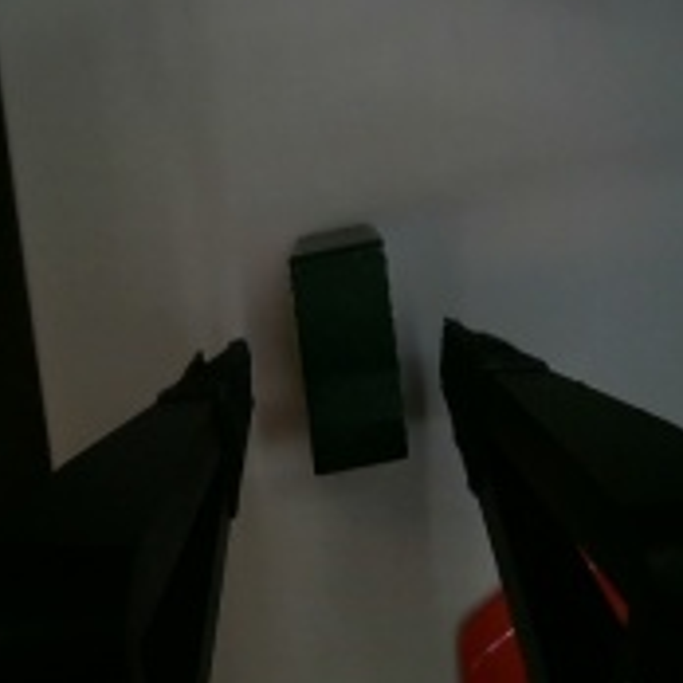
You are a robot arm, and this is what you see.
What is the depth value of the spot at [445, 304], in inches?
6.5 inches

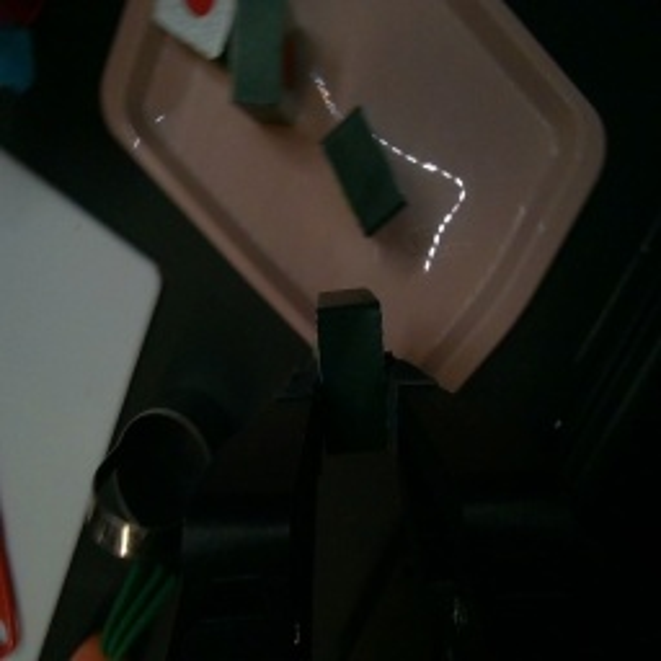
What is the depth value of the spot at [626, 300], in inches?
7.7 inches

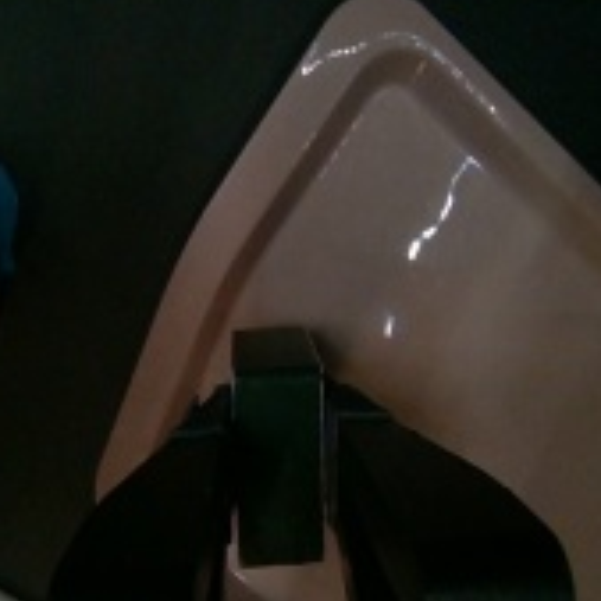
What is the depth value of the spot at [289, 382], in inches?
4.7 inches

